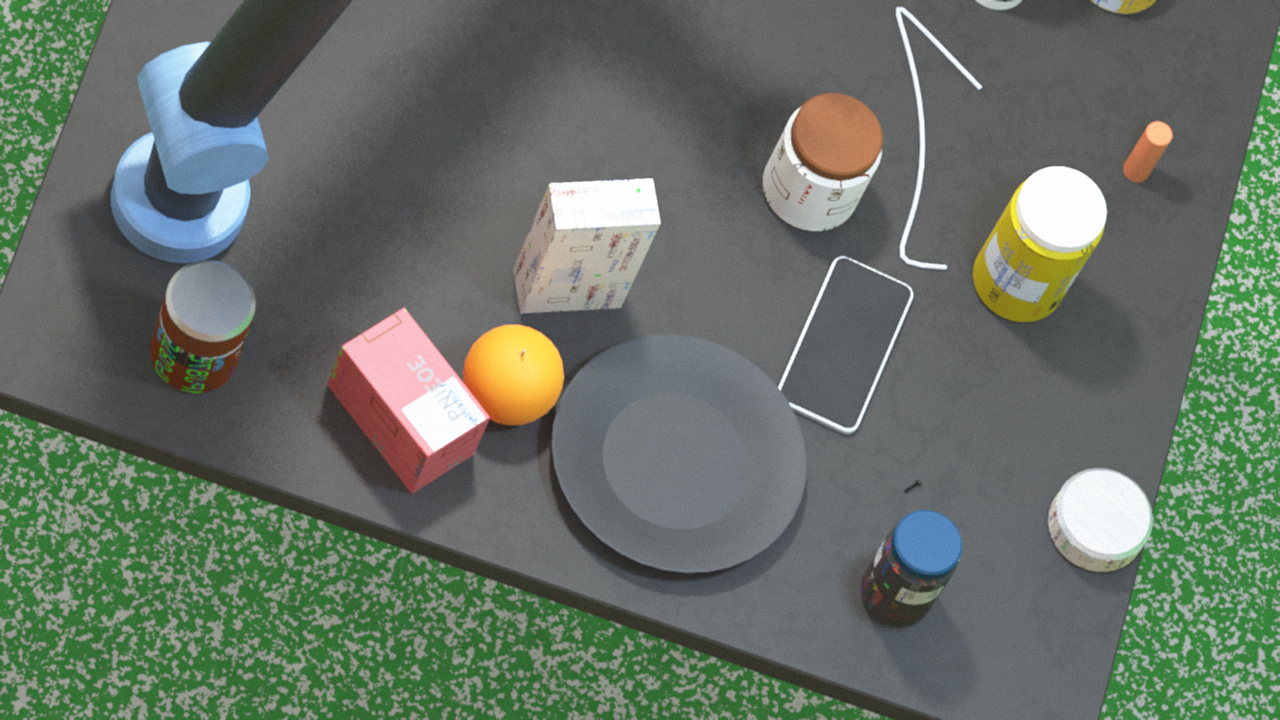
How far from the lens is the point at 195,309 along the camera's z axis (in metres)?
4.470

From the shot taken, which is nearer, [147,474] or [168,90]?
[168,90]

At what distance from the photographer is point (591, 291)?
4.635 metres

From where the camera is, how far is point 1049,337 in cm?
475.1

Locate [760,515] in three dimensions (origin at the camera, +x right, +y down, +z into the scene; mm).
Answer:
(102, 131, 4606)

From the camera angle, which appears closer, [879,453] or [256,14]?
[256,14]

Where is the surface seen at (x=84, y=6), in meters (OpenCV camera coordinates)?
(-0.568, -0.361, 5.584)

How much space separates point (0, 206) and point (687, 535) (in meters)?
1.150

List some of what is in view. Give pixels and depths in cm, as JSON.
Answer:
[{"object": "box", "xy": [408, 400], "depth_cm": 451.2}]

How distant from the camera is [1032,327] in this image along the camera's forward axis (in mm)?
4752

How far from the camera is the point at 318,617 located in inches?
210.63

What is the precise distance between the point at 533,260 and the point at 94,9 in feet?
3.700

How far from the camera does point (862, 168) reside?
4659 millimetres

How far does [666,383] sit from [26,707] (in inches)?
35.92

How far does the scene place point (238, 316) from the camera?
447.6 centimetres

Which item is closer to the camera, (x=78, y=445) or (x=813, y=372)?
(x=813, y=372)

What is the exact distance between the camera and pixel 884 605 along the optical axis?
4.573 m

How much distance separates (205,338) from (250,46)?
260 millimetres
